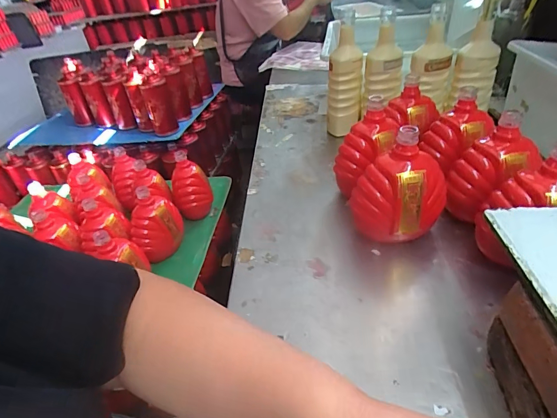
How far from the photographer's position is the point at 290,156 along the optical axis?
83.1 cm

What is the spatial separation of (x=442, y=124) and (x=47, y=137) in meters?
1.255

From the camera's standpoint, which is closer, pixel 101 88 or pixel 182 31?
pixel 101 88

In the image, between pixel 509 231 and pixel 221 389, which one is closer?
pixel 221 389

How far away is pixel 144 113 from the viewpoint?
1153 millimetres

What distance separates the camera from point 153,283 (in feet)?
0.990

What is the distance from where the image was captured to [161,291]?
0.290 meters

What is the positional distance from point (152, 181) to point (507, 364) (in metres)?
0.766

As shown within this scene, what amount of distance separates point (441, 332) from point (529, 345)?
0.122 meters

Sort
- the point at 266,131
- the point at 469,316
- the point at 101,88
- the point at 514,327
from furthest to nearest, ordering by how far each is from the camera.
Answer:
1. the point at 101,88
2. the point at 266,131
3. the point at 469,316
4. the point at 514,327

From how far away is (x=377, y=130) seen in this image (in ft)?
1.983

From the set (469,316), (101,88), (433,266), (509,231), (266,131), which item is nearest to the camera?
(509,231)

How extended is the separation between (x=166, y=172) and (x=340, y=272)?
77.0 cm

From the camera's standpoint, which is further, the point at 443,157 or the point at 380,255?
the point at 443,157

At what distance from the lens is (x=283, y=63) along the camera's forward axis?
1.326 metres

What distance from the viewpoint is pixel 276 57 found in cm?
137.2

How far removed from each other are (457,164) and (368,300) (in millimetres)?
253

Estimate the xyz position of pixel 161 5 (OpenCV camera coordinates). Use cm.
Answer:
(-52.6, -91.3, 162.5)

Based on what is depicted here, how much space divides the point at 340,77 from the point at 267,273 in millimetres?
489

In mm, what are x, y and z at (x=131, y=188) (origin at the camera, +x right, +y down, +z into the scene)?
(-372, -52, 914)

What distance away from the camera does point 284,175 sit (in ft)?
2.492

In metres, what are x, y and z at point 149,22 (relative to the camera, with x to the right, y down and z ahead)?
(-0.609, -0.875, 1.702)

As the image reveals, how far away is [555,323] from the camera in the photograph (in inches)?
11.45
